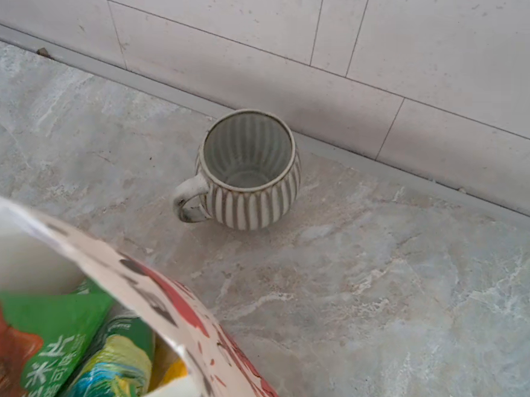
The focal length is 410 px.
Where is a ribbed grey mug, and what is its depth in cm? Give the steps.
Location: (242, 203)
Opposite edges: (231, 227), (247, 110)
Size in pixels = sqrt((247 - 231)**2 + (227 - 110)**2) = 118 px
Real size ~ 10.5 cm
Distance = focal length * real size / size in pixels = 410 * 10.5 / 118 = 36.5 cm
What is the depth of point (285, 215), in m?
0.426
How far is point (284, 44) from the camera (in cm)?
39.9
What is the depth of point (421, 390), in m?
0.361
